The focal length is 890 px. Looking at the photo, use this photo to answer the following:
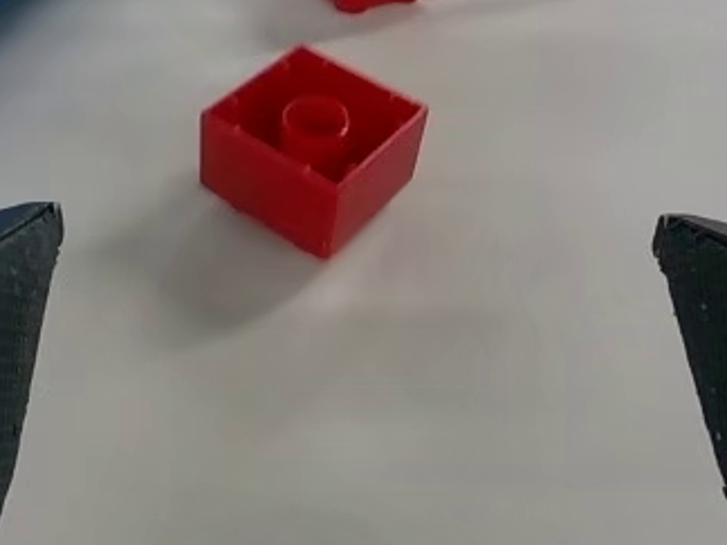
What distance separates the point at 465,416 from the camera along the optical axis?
6.09 inches

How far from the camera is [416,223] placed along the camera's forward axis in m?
0.183

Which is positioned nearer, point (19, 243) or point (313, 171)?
point (19, 243)

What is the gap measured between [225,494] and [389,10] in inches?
5.72

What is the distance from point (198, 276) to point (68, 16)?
9.4 cm

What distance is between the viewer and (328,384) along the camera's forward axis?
6.14 inches

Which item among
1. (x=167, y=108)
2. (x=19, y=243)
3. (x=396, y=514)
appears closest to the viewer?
(x=19, y=243)

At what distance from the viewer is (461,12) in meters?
0.239

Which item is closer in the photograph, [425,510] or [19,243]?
[19,243]

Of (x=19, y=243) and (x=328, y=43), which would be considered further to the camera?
(x=328, y=43)

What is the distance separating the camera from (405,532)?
0.456 feet

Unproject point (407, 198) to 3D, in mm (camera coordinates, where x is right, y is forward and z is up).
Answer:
(9, 188, 16)

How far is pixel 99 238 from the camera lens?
17.2 centimetres

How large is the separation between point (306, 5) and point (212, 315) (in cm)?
10.7

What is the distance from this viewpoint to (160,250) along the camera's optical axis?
0.564ft

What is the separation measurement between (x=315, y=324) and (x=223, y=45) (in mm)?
90

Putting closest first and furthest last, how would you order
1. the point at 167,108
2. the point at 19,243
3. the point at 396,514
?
the point at 19,243 < the point at 396,514 < the point at 167,108

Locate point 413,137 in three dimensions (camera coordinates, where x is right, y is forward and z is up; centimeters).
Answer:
(1.0, 17.3, 2.7)

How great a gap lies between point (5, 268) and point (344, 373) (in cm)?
8.3

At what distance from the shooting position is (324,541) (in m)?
0.137

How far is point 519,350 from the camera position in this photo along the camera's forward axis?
0.165 metres

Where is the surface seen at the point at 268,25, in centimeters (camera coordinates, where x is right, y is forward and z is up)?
(-2.5, 22.5, 6.4)

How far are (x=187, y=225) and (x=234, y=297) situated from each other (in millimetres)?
21
